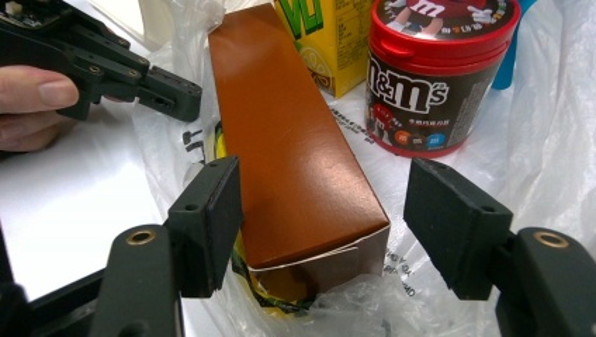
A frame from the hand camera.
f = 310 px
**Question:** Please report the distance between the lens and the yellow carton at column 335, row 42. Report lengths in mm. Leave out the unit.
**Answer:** 189

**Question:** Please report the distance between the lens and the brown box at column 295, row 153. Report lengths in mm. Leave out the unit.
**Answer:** 124

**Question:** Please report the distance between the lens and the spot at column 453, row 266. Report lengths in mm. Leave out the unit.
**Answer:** 76

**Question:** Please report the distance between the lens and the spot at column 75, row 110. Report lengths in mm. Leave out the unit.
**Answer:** 191

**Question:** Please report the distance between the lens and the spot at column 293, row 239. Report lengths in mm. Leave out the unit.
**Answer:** 112

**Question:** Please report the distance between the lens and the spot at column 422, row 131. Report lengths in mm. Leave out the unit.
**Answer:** 159

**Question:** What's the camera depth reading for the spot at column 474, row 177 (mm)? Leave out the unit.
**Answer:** 164

